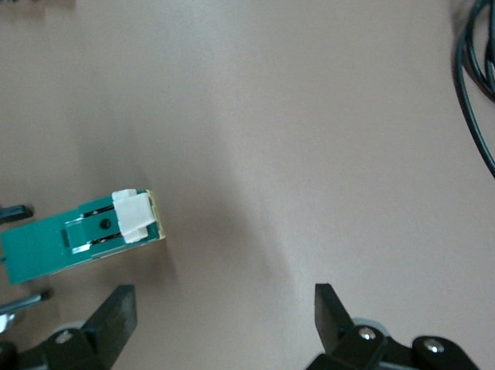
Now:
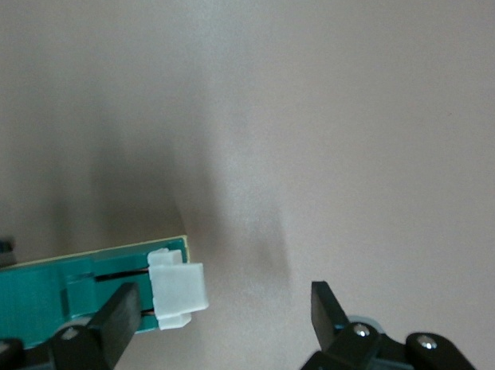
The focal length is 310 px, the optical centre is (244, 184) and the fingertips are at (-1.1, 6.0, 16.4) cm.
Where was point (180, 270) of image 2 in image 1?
[133, 200]
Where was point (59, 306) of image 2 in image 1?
[62, 241]
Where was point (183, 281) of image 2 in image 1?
[135, 206]
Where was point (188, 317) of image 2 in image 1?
[143, 231]
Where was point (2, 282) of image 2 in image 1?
[22, 231]
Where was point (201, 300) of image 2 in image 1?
[148, 216]
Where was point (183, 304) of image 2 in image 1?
[137, 221]
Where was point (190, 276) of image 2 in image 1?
[139, 202]
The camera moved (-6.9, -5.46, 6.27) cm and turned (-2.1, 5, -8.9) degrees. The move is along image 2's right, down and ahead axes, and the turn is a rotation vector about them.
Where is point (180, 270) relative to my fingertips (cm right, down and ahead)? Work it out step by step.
Same point in image 1: (133, 200)
Lens distortion: small
Without the rotation = (133, 200) rotated by (2.1, -5, 8.9) degrees = (101, 169)
Shift in y = 169 - 270 = -101 px
Pixels from centre = 169 - 184 = -15 px
Depth = (focal length · move down - pixels from centre · move ahead) / shift = (310 · (-5.46) - (-15) · 6.27) / (-101) = (-1692.6 - (-94.05)) / (-101) = -1598.55 / (-101) = 15.8 cm
Right of the camera = (x - centre x) · depth / focal length = (180 - 244) · 15.8 / 310 = -3.3 cm
Down from the camera = (y - centre y) · depth / focal length = (270 - 184) · 15.8 / 310 = 4.4 cm
From the fingertips = (right, down, depth) - fingertips = (-3.3, 4.4, 15.8) - (-1.1, 6.0, 16.4) = (-2.2, -1.6, -0.6) cm
Between the fingers? maybe
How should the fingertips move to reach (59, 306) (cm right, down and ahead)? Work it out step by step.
Same point in image 1: (62, 241)
Lens distortion: small
Without the rotation = (62, 241) rotated by (2.1, -5, 8.9) degrees = (18, 200)
Shift in y = 200 - 306 = -106 px
Pixels from centre = 200 - 184 = 16 px
Depth = (focal length · move down - pixels from centre · move ahead) / shift = (310 · (-5.46) - 16 · 6.27) / (-106) = (-1692.6 - 100.32) / (-106) = -1792.92 / (-106) = 16.9 cm
Right of the camera ≈ -10.2 cm
Down from the camera ≈ 6.8 cm
From the fingertips = (right, down, depth) - fingertips = (-10.2, 6.8, 16.9) - (-1.1, 6.0, 16.4) = (-9.1, 0.8, 0.5) cm
Between the fingers? no
